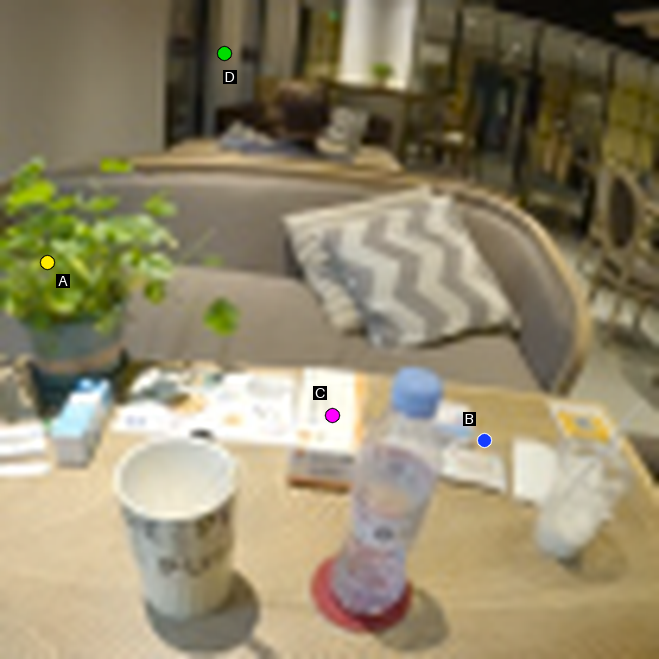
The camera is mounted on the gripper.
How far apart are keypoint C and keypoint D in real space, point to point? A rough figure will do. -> Estimated: 178in.
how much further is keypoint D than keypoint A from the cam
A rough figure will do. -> Just about 145in.
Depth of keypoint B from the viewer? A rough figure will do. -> Its depth is about 27in.
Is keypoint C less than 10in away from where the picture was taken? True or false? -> False.
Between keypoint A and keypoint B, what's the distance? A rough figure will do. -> I get 23in.
